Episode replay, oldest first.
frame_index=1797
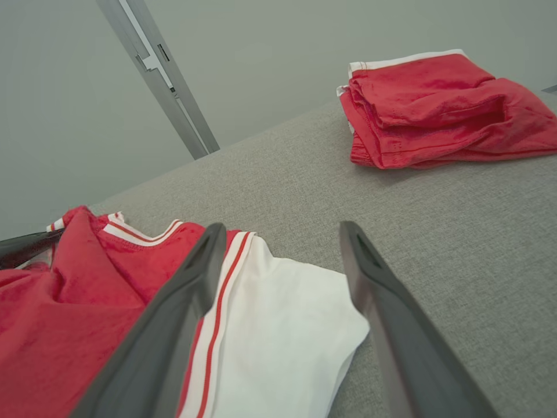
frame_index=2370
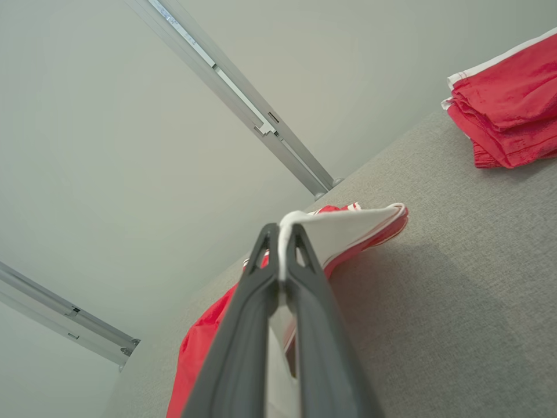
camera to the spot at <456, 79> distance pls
~34.6 centimetres
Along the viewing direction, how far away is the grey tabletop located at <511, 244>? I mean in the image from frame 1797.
~18.0 centimetres
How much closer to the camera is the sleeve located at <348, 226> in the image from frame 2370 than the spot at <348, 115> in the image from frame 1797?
13.3 centimetres
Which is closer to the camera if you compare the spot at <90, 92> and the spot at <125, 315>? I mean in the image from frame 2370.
the spot at <90, 92>
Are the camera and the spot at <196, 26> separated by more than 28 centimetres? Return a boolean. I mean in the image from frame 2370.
true
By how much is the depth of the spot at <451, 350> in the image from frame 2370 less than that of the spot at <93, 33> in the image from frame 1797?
33.2 centimetres
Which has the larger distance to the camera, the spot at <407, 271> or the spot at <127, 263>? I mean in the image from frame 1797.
the spot at <127, 263>
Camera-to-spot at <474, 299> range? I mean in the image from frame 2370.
~21.9 centimetres
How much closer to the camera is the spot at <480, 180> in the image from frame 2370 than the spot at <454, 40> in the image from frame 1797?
39.4 centimetres
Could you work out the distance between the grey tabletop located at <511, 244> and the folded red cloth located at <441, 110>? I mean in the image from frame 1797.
~11.1 centimetres
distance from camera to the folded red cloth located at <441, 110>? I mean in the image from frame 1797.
~22.6 centimetres
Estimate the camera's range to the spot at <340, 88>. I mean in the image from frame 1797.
~33.3 centimetres
